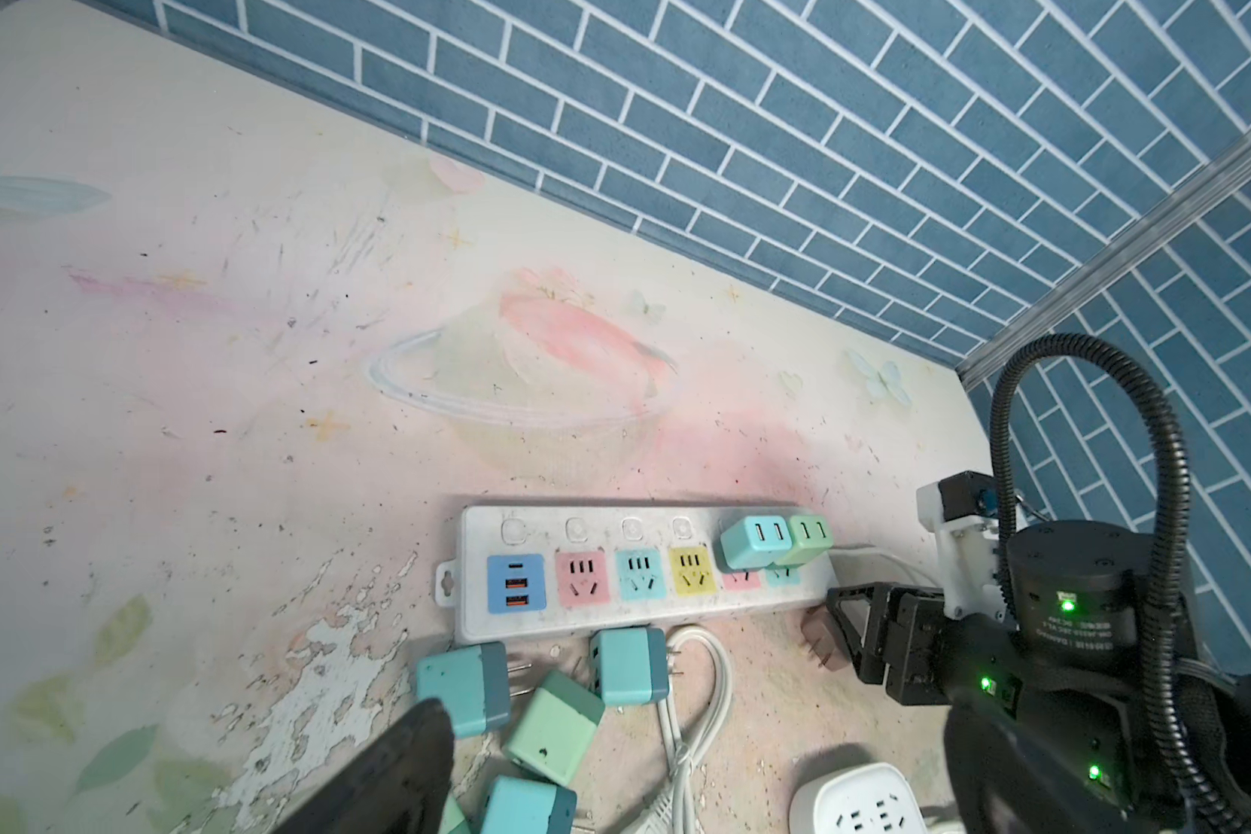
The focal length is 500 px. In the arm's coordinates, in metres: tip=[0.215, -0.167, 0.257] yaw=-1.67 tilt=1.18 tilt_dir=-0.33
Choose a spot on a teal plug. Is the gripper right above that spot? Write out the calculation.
Teal plug: at (626, 653)
Spot straight below the gripper: (453, 804)
Error right in the image ~ 0.082 m
Error up in the image ~ 0.075 m
Image right, in the arm's axes = (cos(yaw), sin(yaw)) = (cos(-1.67), sin(-1.67)) = (-0.099, -0.995)
Image up, in the arm's axes = (-sin(yaw), cos(yaw)) = (0.995, -0.099)
Move = error right * image right + error up * image up = 0.082 * (-0.099, -0.995) + 0.075 * (0.995, -0.099) = (0.067, -0.089) m
Goal = tip + move = (0.215, -0.167) + (0.067, -0.089) = (0.282, -0.256) m
Length of the move = sqrt(0.067**2 + (-0.089)**2) = 0.111 m
Lined up (within 0.02 m)? 0.111 >= 0.02, so no
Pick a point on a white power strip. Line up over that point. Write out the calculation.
White power strip: at (556, 568)
Spot straight below the gripper: (453, 804)
Error right in the image ~ 0.027 m
Error up in the image ~ 0.118 m
Image right, in the arm's axes = (cos(yaw), sin(yaw)) = (cos(-1.67), sin(-1.67)) = (-0.099, -0.995)
Image up, in the arm's axes = (-sin(yaw), cos(yaw)) = (0.995, -0.099)
Move = error right * image right + error up * image up = 0.027 * (-0.099, -0.995) + 0.118 * (0.995, -0.099) = (0.115, -0.039) m
Goal = tip + move = (0.215, -0.167) + (0.115, -0.039) = (0.330, -0.206) m
Length of the move = sqrt(0.115**2 + (-0.039)**2) = 0.121 m
Lined up to begin with (within 0.02 m)? 0.121 >= 0.02, so no
